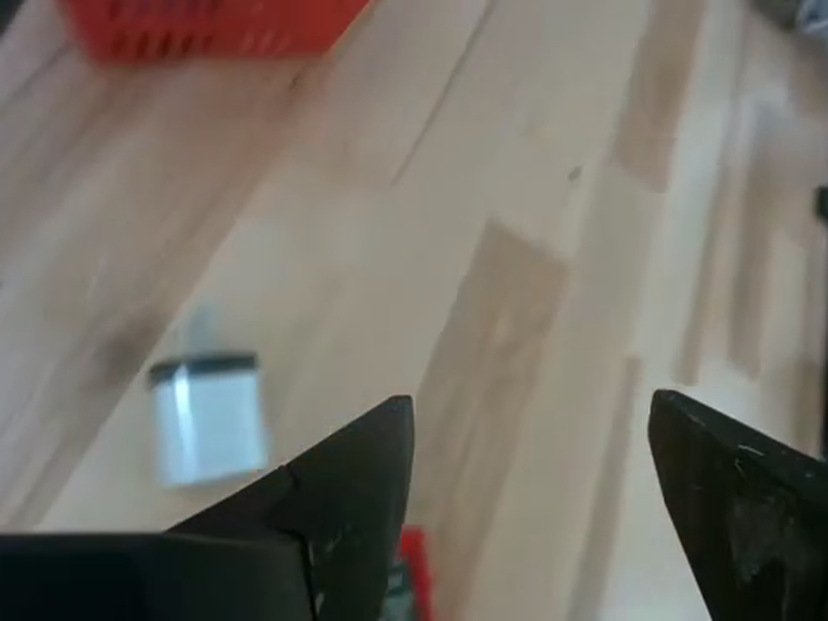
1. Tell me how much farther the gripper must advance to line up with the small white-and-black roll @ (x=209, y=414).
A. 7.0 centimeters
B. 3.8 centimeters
B
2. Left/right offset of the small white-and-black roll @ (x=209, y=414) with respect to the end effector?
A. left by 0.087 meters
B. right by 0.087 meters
A
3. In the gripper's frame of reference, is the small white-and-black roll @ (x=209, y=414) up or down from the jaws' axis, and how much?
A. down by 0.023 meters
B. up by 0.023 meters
A
